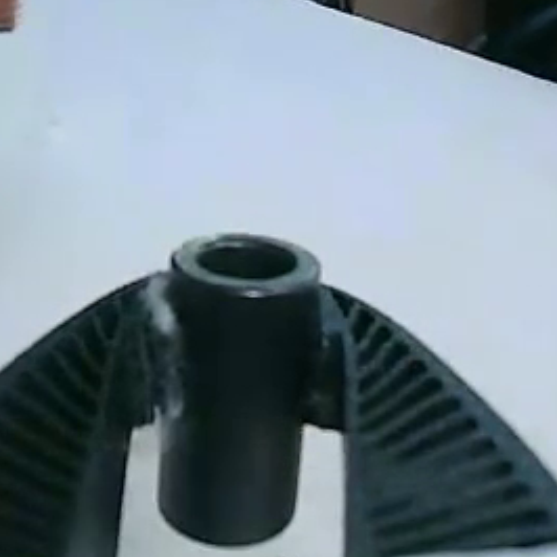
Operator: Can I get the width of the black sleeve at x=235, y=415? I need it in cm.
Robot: 2.0 cm
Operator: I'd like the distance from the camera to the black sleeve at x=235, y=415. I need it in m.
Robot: 0.120 m
